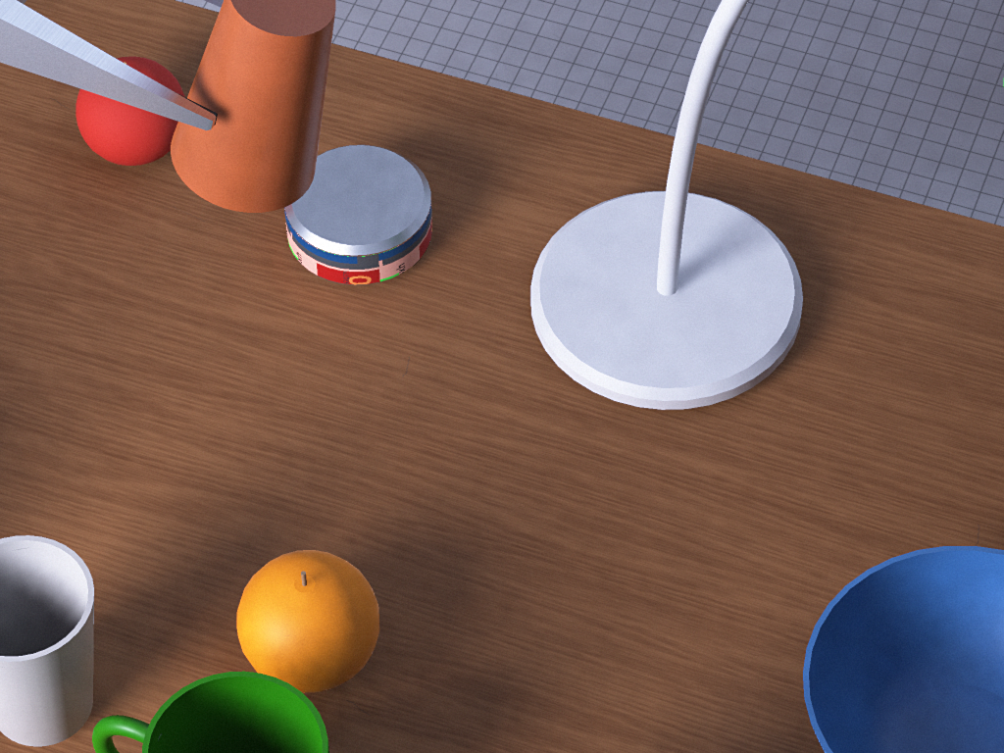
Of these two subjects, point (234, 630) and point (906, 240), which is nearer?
point (234, 630)

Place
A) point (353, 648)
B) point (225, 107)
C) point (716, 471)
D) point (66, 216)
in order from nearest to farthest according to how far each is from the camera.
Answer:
1. point (225, 107)
2. point (353, 648)
3. point (716, 471)
4. point (66, 216)

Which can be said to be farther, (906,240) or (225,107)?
(906,240)

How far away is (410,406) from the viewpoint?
1.768m

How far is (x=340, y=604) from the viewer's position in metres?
1.610

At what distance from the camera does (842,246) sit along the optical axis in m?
1.838

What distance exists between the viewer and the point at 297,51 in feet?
4.814

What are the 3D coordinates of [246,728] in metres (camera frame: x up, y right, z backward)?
(-0.178, -0.129, -1.591)

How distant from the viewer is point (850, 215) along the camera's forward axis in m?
1.852

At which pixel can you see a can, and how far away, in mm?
(361, 216), 1809 mm

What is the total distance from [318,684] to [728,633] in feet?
0.730

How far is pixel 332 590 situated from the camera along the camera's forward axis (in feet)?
5.286

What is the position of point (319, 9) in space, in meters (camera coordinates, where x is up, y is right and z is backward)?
(0.172, -0.086, -1.475)

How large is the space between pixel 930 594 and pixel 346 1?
150.6 cm

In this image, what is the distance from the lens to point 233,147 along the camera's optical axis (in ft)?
4.947

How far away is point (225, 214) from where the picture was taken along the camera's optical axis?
185.7cm

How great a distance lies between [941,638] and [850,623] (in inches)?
2.22

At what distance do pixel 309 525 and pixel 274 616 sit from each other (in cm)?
12.0
